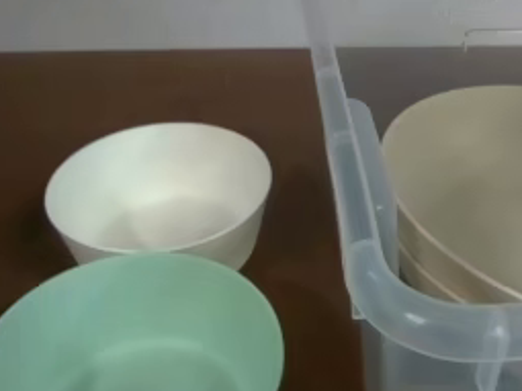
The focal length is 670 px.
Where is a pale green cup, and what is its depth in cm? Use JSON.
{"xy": [129, 359], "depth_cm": 30.6}
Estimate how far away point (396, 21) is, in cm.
39.0
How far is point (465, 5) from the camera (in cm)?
38.9
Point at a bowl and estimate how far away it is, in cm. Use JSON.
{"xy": [162, 189], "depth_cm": 40.4}
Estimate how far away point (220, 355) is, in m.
0.300
